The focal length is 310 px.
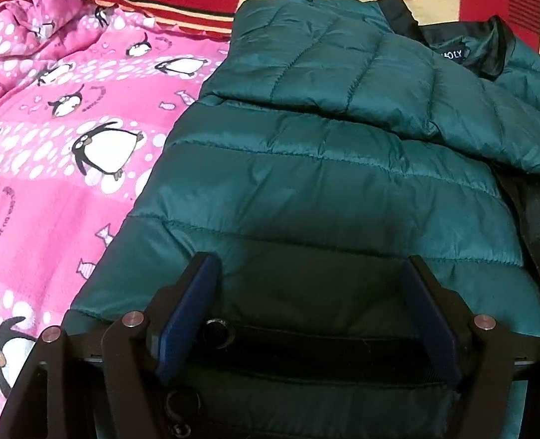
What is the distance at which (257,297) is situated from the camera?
0.108 metres

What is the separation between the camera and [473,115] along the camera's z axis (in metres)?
0.149

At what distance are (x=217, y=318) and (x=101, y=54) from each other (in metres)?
0.380

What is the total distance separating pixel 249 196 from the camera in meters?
0.131

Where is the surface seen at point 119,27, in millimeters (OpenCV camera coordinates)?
(-221, -256, 330)

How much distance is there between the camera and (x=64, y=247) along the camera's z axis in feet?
0.449

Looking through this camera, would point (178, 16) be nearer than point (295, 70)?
No

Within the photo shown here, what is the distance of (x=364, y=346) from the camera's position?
0.098m

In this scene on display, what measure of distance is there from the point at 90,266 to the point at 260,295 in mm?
91

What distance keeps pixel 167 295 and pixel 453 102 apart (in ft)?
0.612

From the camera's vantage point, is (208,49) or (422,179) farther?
(208,49)

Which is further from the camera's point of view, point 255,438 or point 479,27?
point 479,27

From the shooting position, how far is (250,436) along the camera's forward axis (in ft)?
0.263

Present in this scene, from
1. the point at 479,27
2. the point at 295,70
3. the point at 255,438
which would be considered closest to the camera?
the point at 255,438

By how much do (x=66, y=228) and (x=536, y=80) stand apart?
46.8 centimetres

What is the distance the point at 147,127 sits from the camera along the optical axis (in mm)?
201

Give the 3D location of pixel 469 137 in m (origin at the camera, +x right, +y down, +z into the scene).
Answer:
(0.116, -0.046, 0.148)

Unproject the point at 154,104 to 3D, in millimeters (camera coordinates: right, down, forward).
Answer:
(-94, -87, 219)

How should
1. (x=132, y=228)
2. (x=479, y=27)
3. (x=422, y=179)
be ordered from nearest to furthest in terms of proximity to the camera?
(x=132, y=228) < (x=422, y=179) < (x=479, y=27)

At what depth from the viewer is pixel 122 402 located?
0.052 meters

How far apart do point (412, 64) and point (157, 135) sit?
19.0 cm

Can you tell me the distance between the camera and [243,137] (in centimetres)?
15.1

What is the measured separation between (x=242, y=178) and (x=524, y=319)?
5.47 inches
